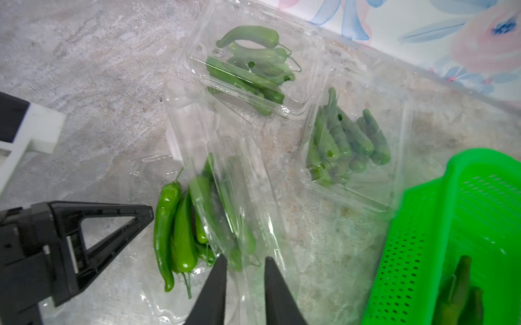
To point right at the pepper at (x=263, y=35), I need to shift 0.015 metres to the right and 0.124 metres up.
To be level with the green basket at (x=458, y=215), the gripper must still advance 0.163 metres.
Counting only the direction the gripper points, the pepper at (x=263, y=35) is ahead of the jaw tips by 0.252 metres.
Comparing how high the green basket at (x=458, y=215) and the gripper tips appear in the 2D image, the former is higher.
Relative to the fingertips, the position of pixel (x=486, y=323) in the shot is lower.
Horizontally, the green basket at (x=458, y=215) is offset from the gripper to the right.
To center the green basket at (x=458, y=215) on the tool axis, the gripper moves 0.326 metres to the right and 0.111 metres down.
